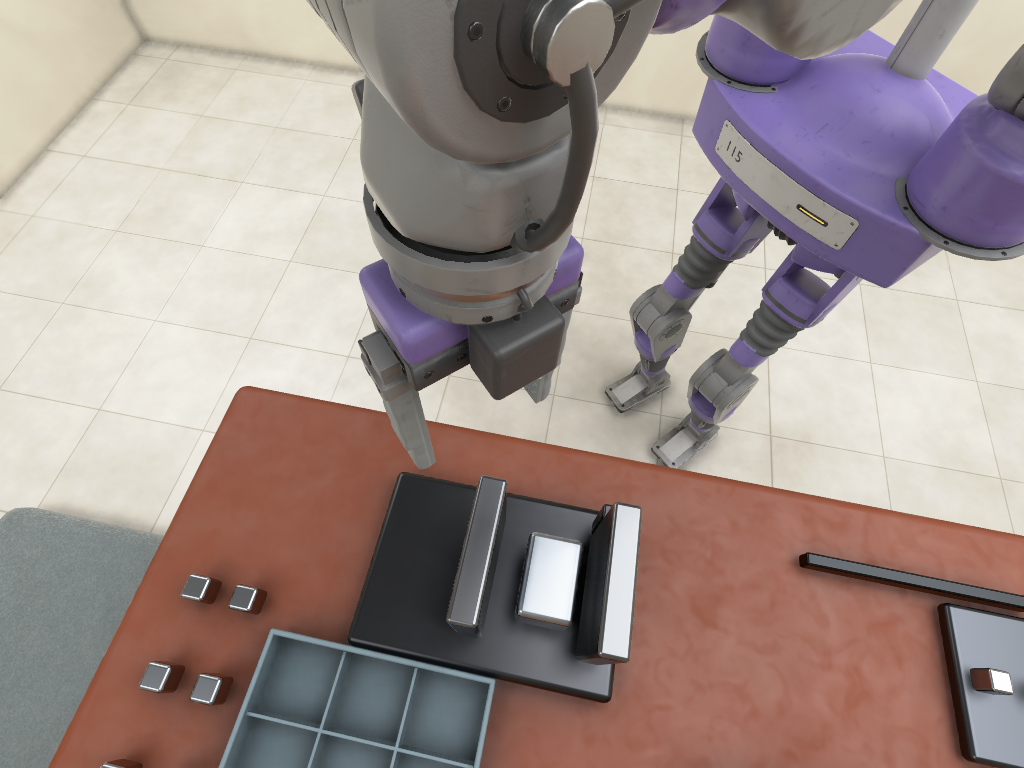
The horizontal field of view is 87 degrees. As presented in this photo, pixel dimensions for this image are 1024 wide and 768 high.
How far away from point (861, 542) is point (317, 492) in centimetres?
61.3

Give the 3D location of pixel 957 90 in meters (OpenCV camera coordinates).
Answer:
(0.610, -0.402, 0.736)

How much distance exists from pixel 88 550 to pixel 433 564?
1083mm

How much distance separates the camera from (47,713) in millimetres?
1044

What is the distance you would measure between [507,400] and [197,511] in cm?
96.7

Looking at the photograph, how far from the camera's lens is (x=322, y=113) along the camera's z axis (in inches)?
81.36

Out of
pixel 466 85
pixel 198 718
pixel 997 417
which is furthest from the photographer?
pixel 997 417

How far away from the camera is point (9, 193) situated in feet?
6.008

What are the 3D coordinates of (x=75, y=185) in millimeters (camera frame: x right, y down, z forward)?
(-1505, -685, 1856)

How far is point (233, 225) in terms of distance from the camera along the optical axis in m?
1.785

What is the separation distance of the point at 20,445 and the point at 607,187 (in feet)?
6.246

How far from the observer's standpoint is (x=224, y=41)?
2.197 meters

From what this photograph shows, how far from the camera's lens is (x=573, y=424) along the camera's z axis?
1.470 m

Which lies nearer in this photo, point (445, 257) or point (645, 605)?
point (445, 257)

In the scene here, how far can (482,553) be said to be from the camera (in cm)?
42.9

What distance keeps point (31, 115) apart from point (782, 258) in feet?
8.564

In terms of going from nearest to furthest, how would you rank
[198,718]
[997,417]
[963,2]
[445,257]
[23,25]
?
[445,257] → [198,718] → [963,2] → [997,417] → [23,25]

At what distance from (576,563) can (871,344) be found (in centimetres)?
154.4

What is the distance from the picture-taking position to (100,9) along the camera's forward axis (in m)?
2.042

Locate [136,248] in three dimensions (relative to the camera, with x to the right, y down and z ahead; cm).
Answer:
(-120.7, -43.5, 172.9)

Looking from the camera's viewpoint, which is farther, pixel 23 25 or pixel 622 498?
pixel 23 25

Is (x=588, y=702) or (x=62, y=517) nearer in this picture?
(x=588, y=702)

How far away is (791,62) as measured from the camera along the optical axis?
721 mm
